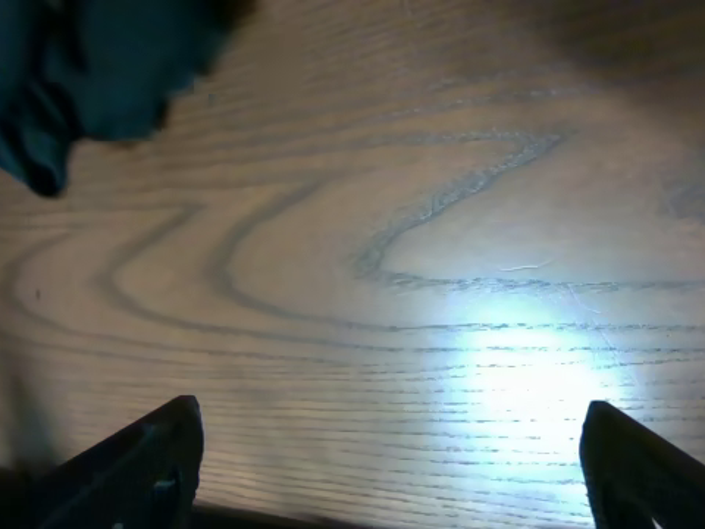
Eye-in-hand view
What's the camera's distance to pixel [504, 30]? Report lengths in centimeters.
18.4 centimeters from the camera.

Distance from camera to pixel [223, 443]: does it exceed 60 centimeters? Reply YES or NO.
NO

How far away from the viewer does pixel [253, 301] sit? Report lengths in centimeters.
Looks like 27.4 centimeters.

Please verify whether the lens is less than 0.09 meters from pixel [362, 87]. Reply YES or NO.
NO

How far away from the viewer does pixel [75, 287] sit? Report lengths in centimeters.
Roughly 34.0 centimeters.

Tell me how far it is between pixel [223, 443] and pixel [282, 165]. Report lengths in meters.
I'd say 0.185 meters.

